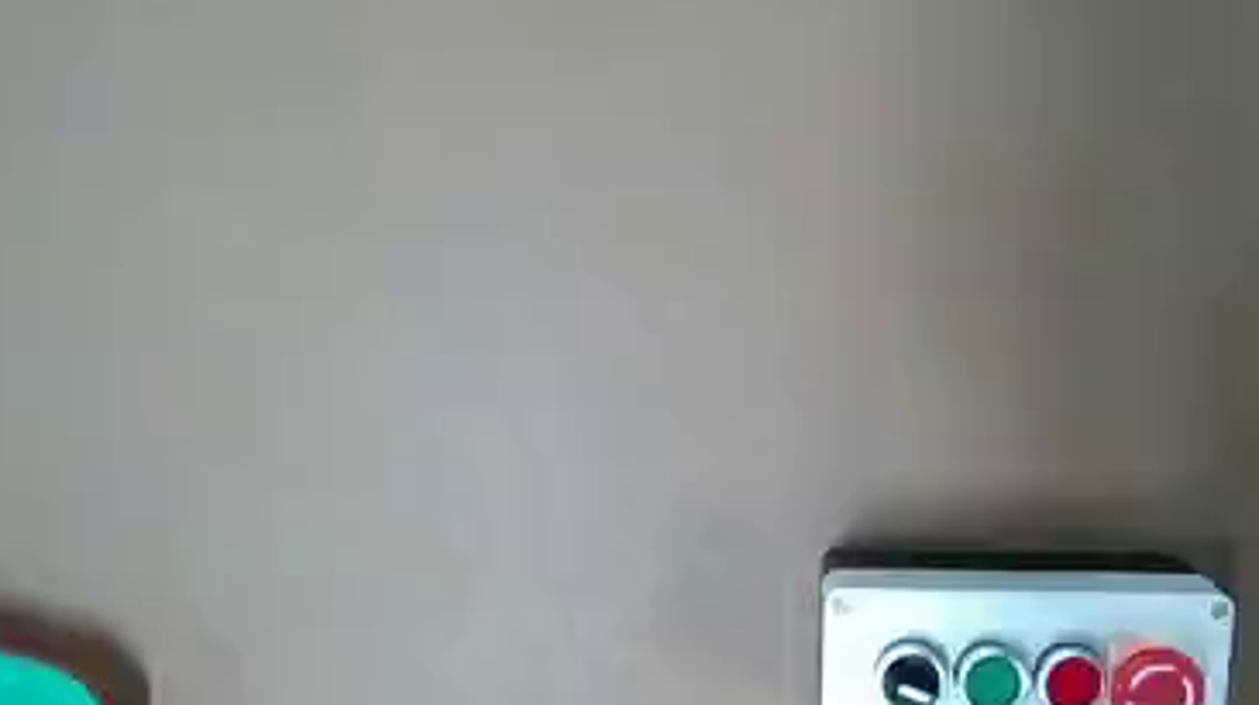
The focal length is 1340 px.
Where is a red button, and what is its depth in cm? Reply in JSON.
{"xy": [1160, 686], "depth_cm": 54.2}
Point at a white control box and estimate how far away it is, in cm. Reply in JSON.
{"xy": [954, 662], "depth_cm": 55.5}
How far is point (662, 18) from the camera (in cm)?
57.1
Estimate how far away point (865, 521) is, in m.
0.61
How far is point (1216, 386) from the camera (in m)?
0.60
